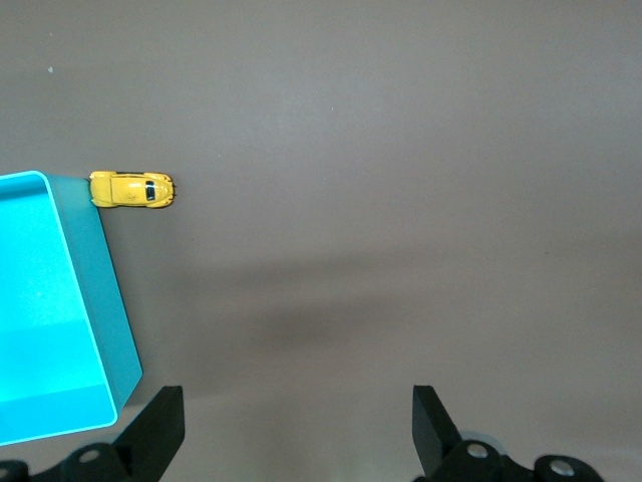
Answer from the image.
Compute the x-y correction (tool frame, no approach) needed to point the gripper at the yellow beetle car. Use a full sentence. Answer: To face the yellow beetle car head-on, the hand should translate 21.9 centimeters left and 10.4 centimeters up.
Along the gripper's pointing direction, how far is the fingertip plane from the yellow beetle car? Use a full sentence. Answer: Measured along the approach axis, the fingertips are short of the yellow beetle car by 35.8 centimeters.
